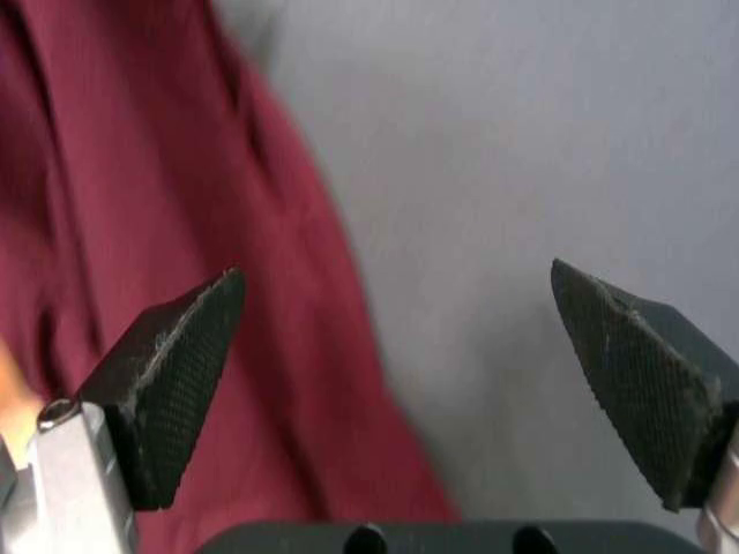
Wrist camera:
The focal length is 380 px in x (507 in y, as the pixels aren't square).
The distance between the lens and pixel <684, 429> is 0.070 m.
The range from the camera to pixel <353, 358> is 0.186 m.
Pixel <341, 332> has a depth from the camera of 0.187 m.
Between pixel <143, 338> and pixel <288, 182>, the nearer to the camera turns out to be pixel <143, 338>.
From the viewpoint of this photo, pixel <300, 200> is 0.193 m away.
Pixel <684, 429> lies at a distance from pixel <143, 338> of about 0.111 m.
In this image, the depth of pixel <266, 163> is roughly 0.196 m.
